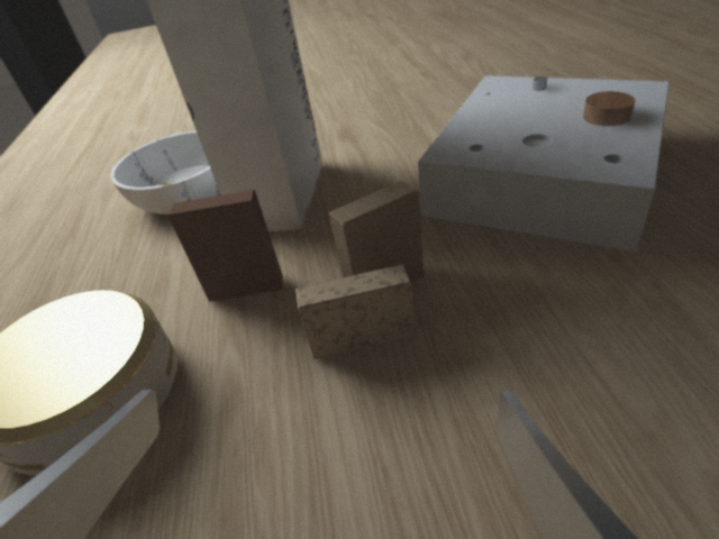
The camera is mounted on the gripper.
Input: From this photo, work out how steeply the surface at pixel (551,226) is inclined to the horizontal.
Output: about 90 degrees
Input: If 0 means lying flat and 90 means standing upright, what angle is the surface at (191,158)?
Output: about 58 degrees
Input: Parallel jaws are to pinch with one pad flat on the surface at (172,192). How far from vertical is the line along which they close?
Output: about 85 degrees
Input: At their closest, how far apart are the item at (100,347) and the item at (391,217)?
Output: about 9.3cm
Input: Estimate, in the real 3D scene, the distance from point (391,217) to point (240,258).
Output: about 8.6cm
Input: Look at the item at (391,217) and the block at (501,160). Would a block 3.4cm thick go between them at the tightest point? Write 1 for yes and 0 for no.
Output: 1
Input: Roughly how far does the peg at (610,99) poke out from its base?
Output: about 1.1cm
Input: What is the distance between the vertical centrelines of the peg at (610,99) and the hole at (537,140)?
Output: about 5.1cm
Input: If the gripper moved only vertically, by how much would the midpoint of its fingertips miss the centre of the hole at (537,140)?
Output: about 22.8cm
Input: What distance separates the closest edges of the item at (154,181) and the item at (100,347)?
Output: about 10.1cm
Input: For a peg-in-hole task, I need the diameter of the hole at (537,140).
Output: about 1.7cm
